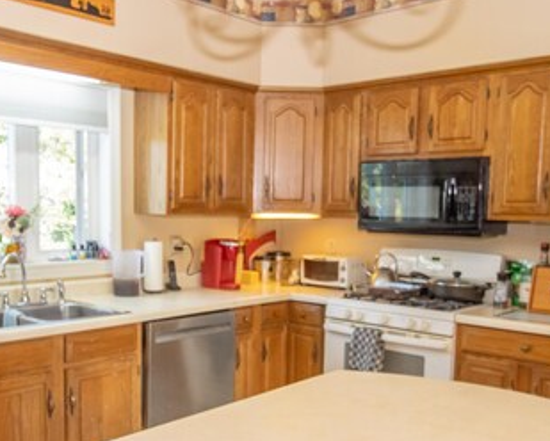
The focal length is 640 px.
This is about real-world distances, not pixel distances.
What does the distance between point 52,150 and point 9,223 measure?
586mm

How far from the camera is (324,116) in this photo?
419 cm

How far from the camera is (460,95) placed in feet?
12.0

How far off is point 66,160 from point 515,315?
2545 millimetres

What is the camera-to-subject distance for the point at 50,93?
3423mm

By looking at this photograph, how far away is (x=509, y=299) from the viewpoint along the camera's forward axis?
3.57 meters

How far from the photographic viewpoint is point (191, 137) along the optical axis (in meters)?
3.78

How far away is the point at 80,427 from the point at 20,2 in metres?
1.96

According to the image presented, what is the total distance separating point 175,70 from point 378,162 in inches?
51.1

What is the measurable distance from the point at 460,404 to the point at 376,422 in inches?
11.7

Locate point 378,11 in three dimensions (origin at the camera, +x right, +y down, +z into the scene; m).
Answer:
(0.61, -1.23, 3.99)

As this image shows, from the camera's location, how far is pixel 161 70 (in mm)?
3629

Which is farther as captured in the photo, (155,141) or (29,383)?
(155,141)

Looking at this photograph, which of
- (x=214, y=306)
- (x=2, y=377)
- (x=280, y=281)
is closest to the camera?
(x=2, y=377)

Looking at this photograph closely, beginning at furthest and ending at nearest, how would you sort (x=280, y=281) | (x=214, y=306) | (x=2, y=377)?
1. (x=280, y=281)
2. (x=214, y=306)
3. (x=2, y=377)

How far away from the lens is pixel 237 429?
1465mm

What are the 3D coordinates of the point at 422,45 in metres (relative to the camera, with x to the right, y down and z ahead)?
(0.83, -0.98, 3.80)

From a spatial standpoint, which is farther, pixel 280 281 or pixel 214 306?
pixel 280 281

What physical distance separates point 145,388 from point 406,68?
7.67 feet

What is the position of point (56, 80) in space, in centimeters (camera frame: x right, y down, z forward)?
(-118, -74, 344)

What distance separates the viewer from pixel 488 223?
3573 mm

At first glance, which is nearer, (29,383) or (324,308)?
(29,383)

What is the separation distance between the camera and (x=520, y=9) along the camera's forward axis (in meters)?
3.47
